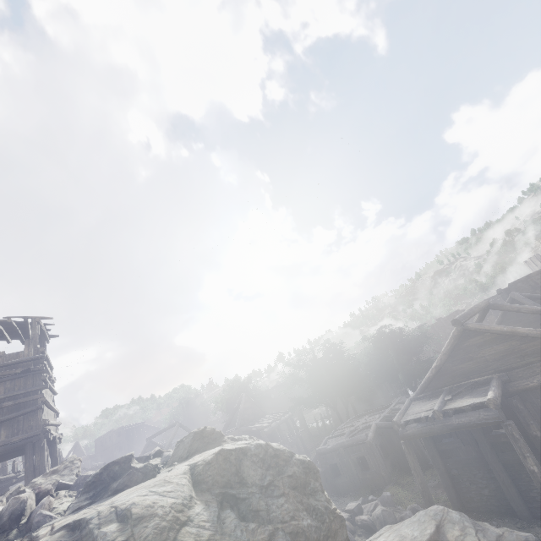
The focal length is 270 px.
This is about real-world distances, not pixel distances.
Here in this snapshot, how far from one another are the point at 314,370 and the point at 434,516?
29.1 meters

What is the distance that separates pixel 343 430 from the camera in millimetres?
23734

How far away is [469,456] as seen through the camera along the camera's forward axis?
41.5 feet

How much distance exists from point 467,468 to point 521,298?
595 inches

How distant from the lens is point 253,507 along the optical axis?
519 centimetres

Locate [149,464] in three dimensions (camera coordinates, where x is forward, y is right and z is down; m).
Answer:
(6.39, -2.86, 4.58)

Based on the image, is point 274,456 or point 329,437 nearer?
point 274,456

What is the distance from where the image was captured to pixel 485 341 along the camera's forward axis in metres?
12.5

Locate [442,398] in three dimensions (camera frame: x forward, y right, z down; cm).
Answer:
(1281, 815, 607)

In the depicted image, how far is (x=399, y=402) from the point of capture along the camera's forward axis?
26.0 metres

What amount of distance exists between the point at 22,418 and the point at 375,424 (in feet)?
71.2

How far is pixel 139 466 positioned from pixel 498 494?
1506 cm

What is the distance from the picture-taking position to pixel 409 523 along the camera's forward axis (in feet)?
32.8

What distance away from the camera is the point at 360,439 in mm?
19297

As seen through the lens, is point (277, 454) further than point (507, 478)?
No

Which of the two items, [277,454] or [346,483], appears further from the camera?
[346,483]

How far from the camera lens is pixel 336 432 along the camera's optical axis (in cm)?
2412

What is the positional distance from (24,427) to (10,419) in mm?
652

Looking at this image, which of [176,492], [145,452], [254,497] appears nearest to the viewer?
[176,492]

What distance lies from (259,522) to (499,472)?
41.5ft

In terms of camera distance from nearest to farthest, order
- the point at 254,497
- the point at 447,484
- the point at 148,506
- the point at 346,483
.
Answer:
the point at 148,506, the point at 254,497, the point at 447,484, the point at 346,483

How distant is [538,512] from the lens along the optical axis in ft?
35.5

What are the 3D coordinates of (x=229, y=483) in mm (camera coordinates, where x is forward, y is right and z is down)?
(5562, -843, 4389)
